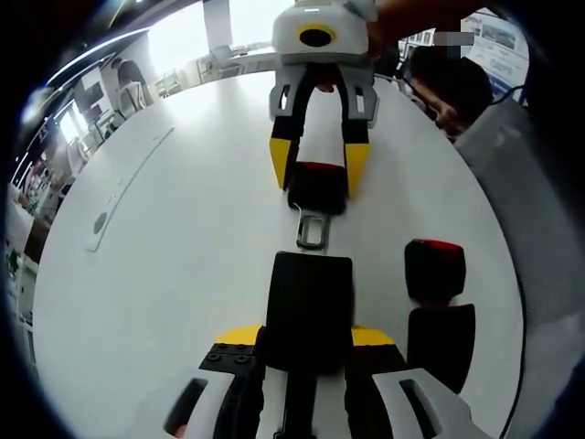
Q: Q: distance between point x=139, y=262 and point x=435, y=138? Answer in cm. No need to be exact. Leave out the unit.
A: 48
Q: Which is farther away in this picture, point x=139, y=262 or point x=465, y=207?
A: point x=465, y=207
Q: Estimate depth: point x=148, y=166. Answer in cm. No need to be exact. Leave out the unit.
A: 23
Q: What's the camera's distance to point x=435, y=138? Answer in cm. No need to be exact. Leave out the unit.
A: 26
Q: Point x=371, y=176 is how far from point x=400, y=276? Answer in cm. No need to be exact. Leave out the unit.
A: 11
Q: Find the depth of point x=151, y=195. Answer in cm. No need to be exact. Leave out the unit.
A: 20
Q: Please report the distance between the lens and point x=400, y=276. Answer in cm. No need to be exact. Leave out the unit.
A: 14
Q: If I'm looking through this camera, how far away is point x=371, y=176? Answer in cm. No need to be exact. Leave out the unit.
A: 20
